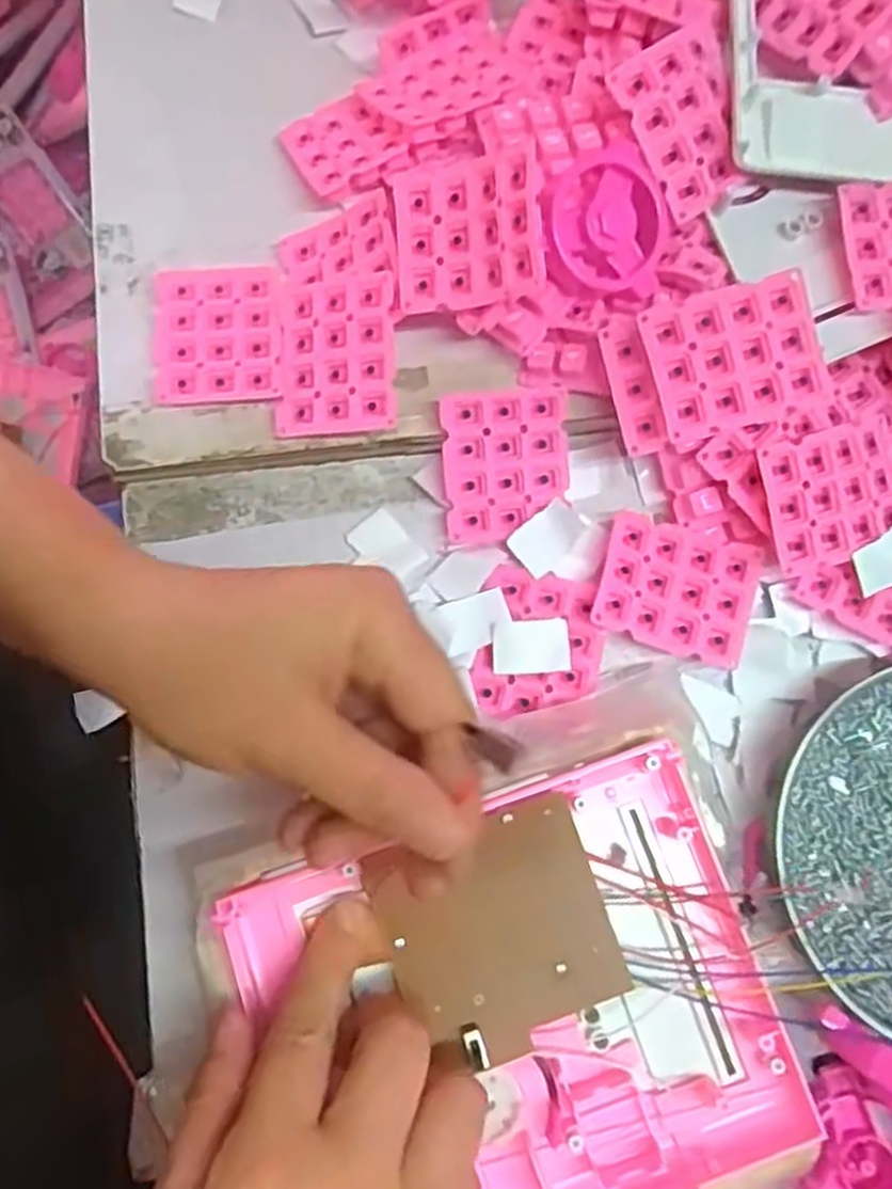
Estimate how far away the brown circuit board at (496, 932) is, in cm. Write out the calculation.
Edges: (485, 817), (559, 1019)
True size ≈ 7.1 cm
Size in the image = √((559 - 485)² + (1019 - 817)²) = 215 px
Focal length ≈ 840 px
Depth = focal length · true size / size in the image = 840 · 7.1 / 215 = 27.7 cm
